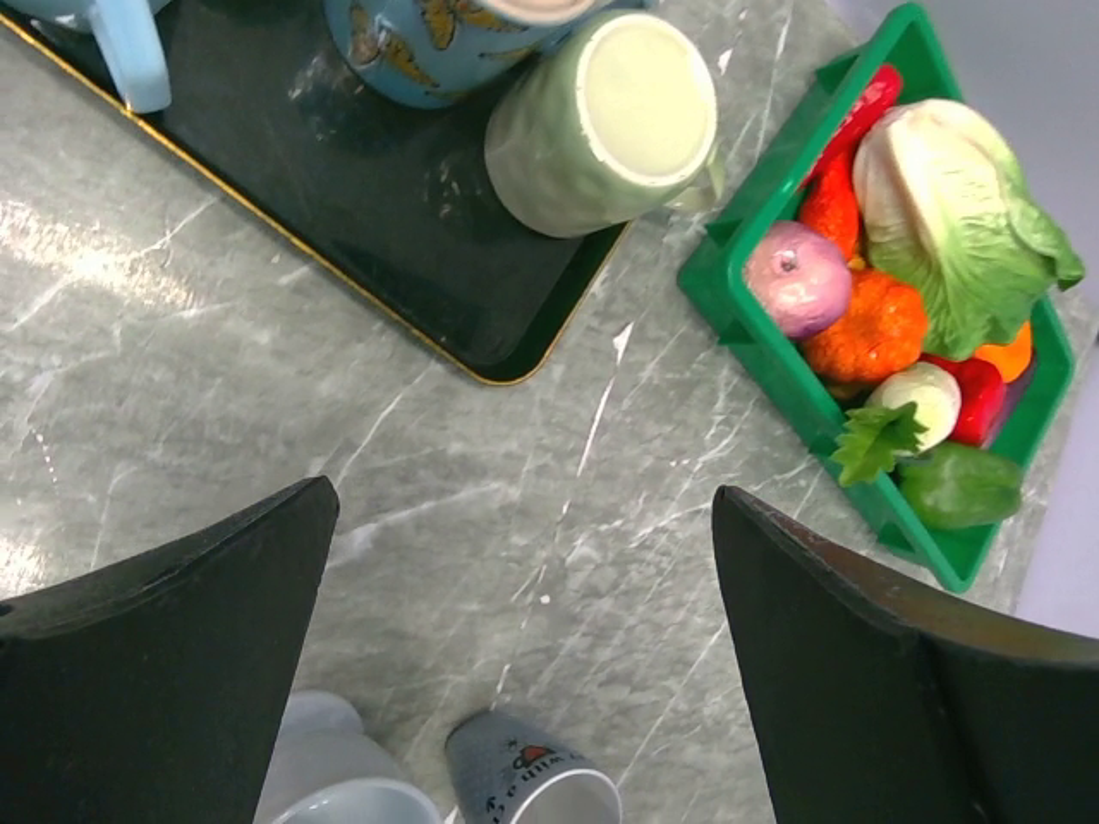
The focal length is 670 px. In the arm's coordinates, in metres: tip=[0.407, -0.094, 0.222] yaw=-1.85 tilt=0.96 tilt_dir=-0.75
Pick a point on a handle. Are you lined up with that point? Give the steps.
Handle: at (124, 26)
Spot straight below the gripper: (306, 427)
Error right in the image ≈ -0.071 m
Error up in the image ≈ 0.137 m
Image right, in the arm's axes = (cos(yaw), sin(yaw)) = (cos(-1.85), sin(-1.85)) = (-0.276, -0.961)
Image up, in the arm's axes = (-sin(yaw), cos(yaw)) = (0.961, -0.276)
Move = error right * image right + error up * image up = -0.071 * (-0.276, -0.961) + 0.137 * (0.961, -0.276) = (0.151, 0.030) m
Goal = tip + move = (0.407, -0.094) + (0.151, 0.030) = (0.558, -0.064) m
Length of the move = sqrt(0.151^2 + 0.030^2) = 0.154 m
Lined up (within 0.02 m)? 0.154 >= 0.02, so no
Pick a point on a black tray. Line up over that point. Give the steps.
Black tray: at (375, 184)
Spot straight below the gripper: (306, 427)
Error right in the image ≈ 0.031 m
Error up in the image ≈ 0.117 m
Image right, in the arm's axes = (cos(yaw), sin(yaw)) = (cos(-1.85), sin(-1.85)) = (-0.276, -0.961)
Image up, in the arm's axes = (-sin(yaw), cos(yaw)) = (0.961, -0.276)
Move = error right * image right + error up * image up = 0.031 * (-0.276, -0.961) + 0.117 * (0.961, -0.276) = (0.104, -0.062) m
Goal = tip + move = (0.407, -0.094) + (0.104, -0.062) = (0.511, -0.156) m
Length of the move = sqrt(0.104^2 + (-0.062)^2) = 0.121 m
Already lined up (within 0.02 m)? 0.121 >= 0.02, so no
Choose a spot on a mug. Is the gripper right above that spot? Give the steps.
Mug: at (601, 138)
Spot straight below the gripper: (306, 427)
Error right in the image ≈ 0.095 m
Error up in the image ≈ 0.124 m
Image right, in the arm's axes = (cos(yaw), sin(yaw)) = (cos(-1.85), sin(-1.85)) = (-0.276, -0.961)
Image up, in the arm's axes = (-sin(yaw), cos(yaw)) = (0.961, -0.276)
Move = error right * image right + error up * image up = 0.095 * (-0.276, -0.961) + 0.124 * (0.961, -0.276) = (0.093, -0.126) m
Goal = tip + move = (0.407, -0.094) + (0.093, -0.126) = (0.500, -0.220) m
Length of the move = sqrt(0.093^2 + (-0.126)^2) = 0.157 m
Lined up (within 0.02 m)? 0.157 >= 0.02, so no
